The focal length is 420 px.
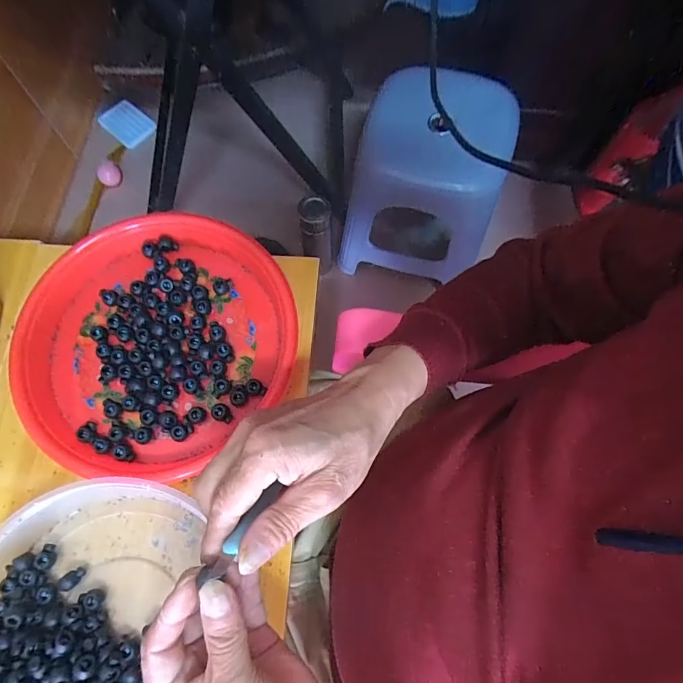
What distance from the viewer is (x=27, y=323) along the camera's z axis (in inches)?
14.66

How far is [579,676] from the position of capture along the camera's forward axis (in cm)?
18.1

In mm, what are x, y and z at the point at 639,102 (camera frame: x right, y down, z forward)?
(584, -461, 904)

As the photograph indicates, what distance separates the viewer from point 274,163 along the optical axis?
1.107 metres

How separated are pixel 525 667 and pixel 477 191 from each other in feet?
2.360

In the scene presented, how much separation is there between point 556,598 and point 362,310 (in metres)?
0.273

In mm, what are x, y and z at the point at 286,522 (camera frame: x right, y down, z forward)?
(-32, 105, 228)

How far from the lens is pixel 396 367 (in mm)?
288

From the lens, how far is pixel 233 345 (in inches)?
15.31

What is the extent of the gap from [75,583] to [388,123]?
2.736ft

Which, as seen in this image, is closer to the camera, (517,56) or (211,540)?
(211,540)

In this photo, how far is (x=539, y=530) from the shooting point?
0.729 feet

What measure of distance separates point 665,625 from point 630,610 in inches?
0.53

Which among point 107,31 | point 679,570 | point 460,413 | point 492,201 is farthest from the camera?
point 107,31

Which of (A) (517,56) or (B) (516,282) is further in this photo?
(A) (517,56)

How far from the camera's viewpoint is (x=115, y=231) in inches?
16.25

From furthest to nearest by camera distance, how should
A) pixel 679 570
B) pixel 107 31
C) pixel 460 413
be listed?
pixel 107 31 > pixel 460 413 > pixel 679 570

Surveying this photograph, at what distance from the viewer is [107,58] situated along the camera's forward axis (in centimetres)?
109.1

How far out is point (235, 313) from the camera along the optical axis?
0.402 m

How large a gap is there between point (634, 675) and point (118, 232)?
488 mm

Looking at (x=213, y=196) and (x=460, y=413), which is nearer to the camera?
(x=460, y=413)

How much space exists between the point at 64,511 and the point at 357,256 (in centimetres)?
74.7

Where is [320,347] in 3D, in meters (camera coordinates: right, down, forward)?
(-0.062, 0.025, 1.173)
